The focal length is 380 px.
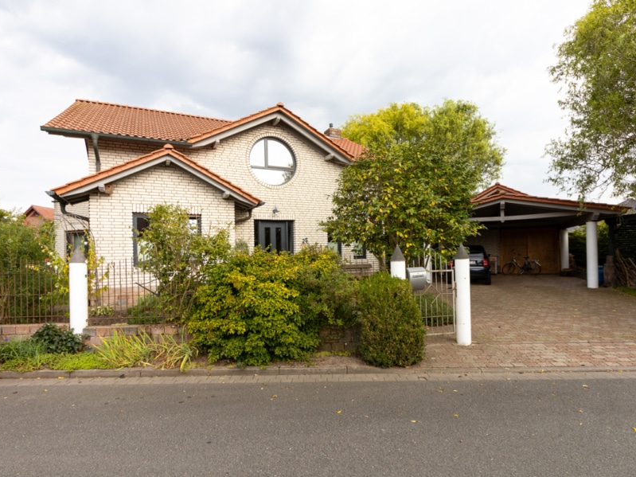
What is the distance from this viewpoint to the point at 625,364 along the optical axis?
18.5 ft

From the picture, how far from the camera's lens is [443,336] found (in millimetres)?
7285

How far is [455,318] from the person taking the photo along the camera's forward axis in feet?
23.2

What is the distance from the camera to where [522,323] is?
27.3ft

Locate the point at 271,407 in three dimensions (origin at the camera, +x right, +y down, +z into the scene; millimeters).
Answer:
(-528, 1947, 4448)

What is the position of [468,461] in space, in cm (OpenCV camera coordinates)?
(126, 186, 314)

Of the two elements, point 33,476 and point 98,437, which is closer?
point 33,476

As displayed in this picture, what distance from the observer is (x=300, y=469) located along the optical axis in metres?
3.12

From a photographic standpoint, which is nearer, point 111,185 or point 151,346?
point 151,346

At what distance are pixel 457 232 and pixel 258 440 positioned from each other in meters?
6.60

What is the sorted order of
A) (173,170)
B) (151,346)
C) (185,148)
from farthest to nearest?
(185,148) > (173,170) > (151,346)

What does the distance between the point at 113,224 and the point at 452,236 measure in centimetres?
833

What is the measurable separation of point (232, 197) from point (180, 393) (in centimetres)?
675

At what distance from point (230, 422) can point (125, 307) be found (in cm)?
440

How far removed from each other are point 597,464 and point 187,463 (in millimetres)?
3381

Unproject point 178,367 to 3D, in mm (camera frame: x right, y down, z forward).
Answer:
(-2108, 1957, 5909)

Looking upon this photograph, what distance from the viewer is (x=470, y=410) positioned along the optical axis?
4176 mm

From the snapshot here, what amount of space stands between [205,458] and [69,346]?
4.32 metres

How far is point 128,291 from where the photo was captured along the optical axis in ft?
26.0

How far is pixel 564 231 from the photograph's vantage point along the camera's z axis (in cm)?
1872

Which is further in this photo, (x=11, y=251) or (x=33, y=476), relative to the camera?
(x=11, y=251)

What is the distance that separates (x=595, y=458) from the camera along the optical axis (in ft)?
10.3

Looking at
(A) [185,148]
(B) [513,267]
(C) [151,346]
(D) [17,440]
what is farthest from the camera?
(B) [513,267]
